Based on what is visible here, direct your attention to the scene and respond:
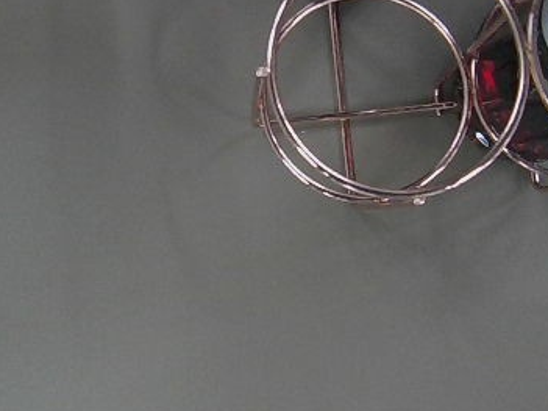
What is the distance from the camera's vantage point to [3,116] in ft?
1.145

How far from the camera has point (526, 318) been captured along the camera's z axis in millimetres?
356

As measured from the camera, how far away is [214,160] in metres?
0.353

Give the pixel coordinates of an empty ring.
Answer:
[370, 71]

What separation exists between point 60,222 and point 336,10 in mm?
171

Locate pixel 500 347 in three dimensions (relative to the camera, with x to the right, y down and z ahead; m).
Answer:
(0.108, 0.068, 0.355)

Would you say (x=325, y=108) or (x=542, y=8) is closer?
(x=542, y=8)

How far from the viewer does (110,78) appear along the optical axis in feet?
1.155

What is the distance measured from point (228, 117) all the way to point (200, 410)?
5.55 inches

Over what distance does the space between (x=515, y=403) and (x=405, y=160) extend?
12.8 cm

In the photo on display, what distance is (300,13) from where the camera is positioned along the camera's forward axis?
344 millimetres

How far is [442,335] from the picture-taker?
0.354 m

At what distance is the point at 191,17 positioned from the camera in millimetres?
355

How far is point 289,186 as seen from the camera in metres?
0.354

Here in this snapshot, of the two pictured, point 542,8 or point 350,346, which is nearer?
point 542,8

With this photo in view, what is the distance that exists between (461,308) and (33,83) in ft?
0.771

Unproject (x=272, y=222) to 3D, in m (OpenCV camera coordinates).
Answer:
(-0.001, 0.008, 0.353)
